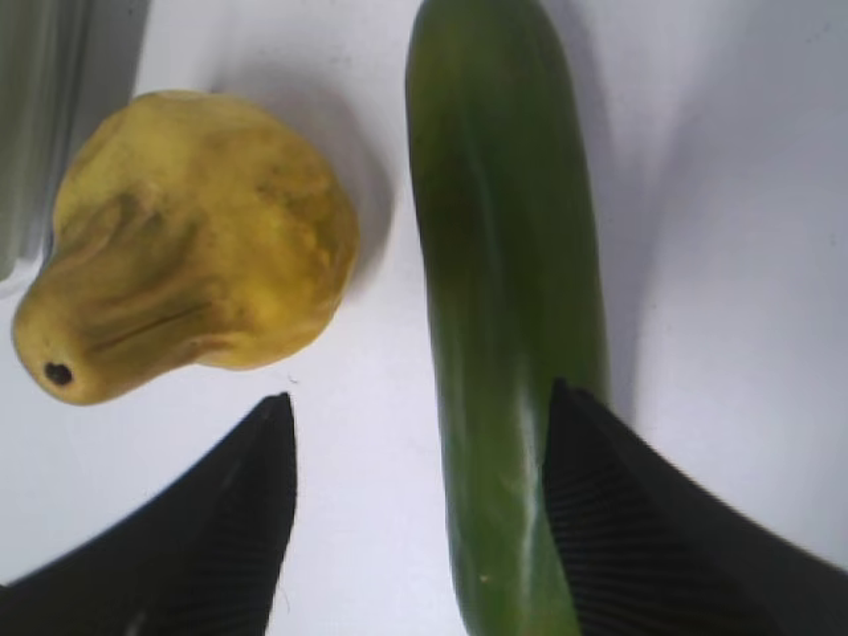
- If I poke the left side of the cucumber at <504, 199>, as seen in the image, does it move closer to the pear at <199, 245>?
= no
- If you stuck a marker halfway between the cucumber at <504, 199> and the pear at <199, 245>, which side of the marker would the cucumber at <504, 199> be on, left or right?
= right
